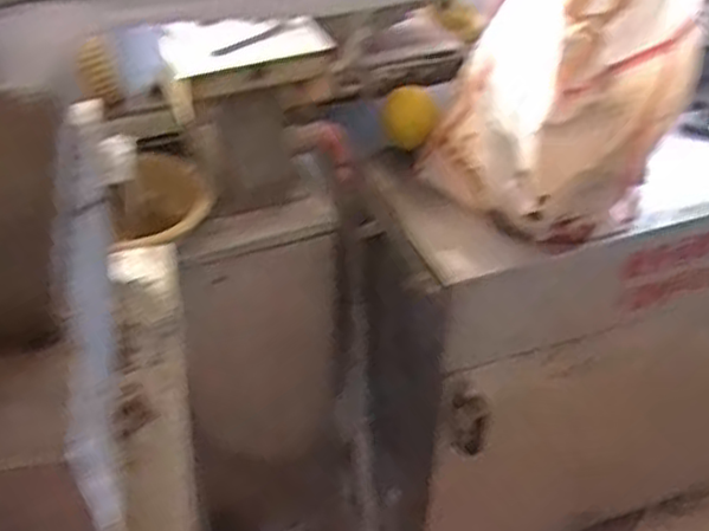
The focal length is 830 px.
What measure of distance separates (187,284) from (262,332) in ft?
0.696

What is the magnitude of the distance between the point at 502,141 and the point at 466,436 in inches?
15.17

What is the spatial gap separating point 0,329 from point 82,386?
5.7 cm

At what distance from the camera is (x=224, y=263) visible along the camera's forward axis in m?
1.007

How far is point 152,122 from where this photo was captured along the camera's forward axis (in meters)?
1.044

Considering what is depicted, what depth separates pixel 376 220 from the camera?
1060 mm

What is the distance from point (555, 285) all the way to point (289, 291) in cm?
35.2

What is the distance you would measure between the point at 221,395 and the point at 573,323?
562 millimetres

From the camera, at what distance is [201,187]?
1.006 metres

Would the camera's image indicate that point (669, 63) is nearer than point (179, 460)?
No

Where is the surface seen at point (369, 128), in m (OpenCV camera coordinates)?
(0.019, -0.179, 1.122)

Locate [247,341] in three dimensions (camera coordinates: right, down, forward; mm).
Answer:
(-156, 112, 1196)

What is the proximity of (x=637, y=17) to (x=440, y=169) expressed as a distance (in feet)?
0.930

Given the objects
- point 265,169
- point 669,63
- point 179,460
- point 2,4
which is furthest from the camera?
point 265,169

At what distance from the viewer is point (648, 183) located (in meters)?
1.093

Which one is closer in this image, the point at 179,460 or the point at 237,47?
the point at 179,460

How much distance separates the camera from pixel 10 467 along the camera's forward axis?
0.424 metres

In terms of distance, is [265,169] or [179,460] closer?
[179,460]

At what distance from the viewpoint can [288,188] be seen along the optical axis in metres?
1.060

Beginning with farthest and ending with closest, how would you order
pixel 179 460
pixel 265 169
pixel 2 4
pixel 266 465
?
pixel 266 465, pixel 265 169, pixel 179 460, pixel 2 4

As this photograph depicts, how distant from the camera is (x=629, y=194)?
3.431 feet

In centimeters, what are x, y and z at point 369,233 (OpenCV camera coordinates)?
(1.9, -3.9, 106.4)

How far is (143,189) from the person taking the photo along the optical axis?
980 mm
